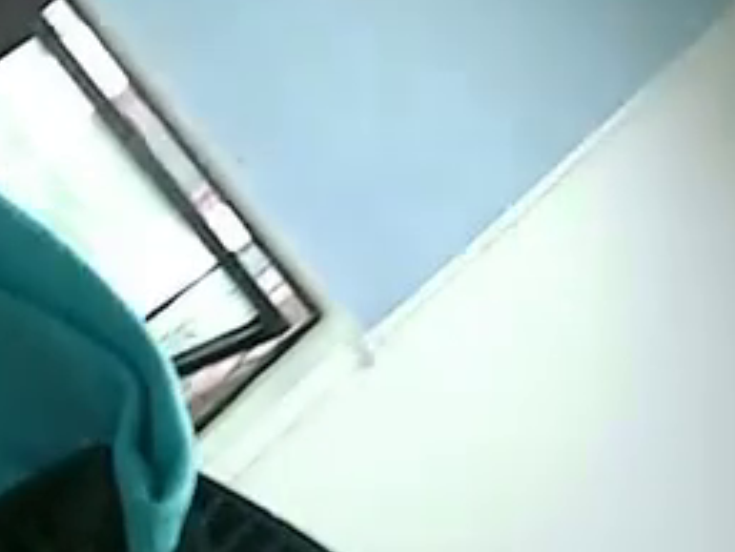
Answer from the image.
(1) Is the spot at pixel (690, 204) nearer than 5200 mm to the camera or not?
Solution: yes
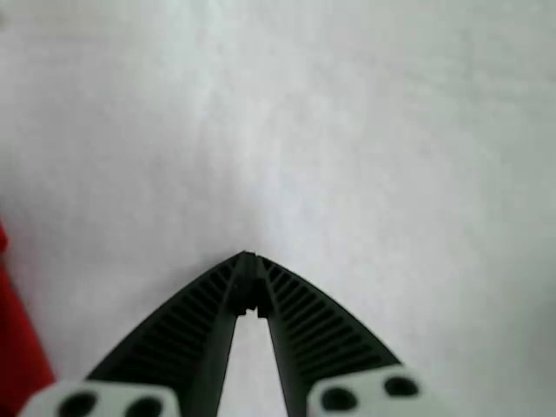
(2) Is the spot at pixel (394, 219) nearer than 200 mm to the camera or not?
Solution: yes
